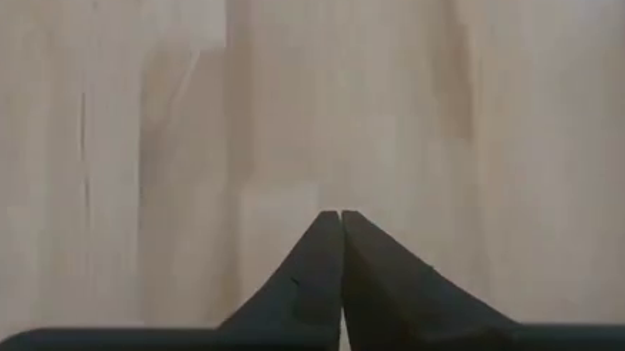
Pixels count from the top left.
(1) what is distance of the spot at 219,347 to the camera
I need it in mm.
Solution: Roughly 35mm from the viewpoint.
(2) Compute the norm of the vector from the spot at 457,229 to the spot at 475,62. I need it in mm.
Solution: They're about 100mm apart.
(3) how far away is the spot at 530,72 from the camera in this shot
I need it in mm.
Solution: 279mm.
